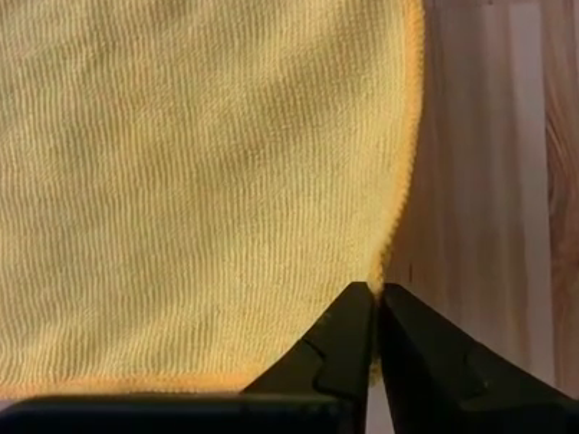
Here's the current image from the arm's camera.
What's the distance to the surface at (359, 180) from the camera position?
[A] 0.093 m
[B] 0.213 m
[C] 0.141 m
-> [C] 0.141 m
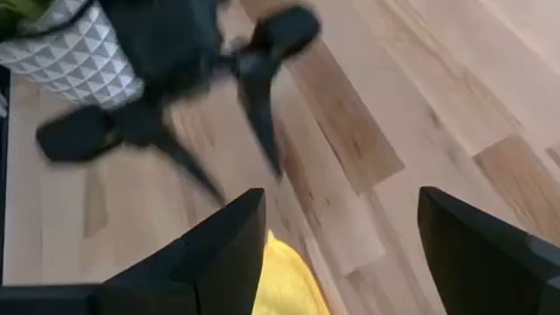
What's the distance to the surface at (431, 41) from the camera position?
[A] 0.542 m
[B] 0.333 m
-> [B] 0.333 m
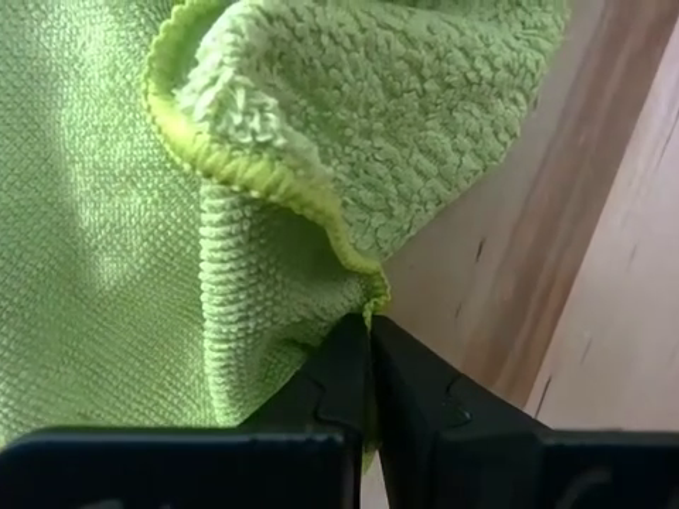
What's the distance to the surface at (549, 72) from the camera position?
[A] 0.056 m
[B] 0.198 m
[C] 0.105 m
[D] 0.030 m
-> [C] 0.105 m
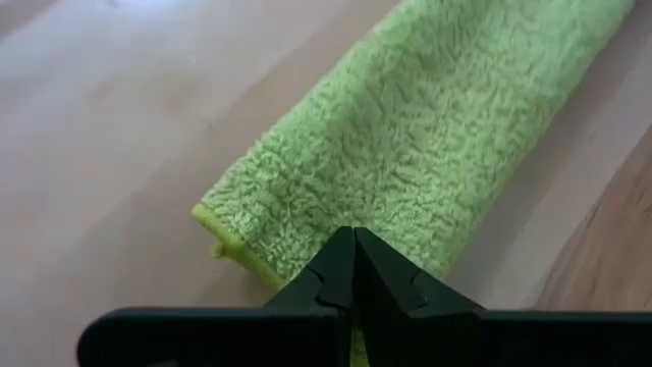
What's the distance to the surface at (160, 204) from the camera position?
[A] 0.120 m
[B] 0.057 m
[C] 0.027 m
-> [A] 0.120 m
